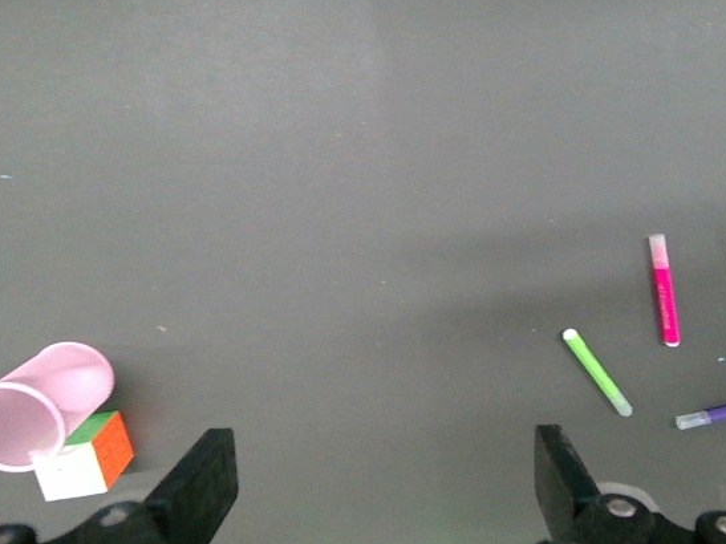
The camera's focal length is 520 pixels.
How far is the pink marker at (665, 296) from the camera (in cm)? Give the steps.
Physical span ≈ 13.0 cm
Opposite edges: (657, 235), (672, 346)
Span in the image = √((672 - 657)² + (346 - 235)²) = 112 px
Depth = focal length × physical span / span in the image = 520 × 13.0 / 112 = 60.4 cm
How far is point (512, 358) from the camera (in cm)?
57.9
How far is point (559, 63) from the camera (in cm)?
50.0
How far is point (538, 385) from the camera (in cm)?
59.0
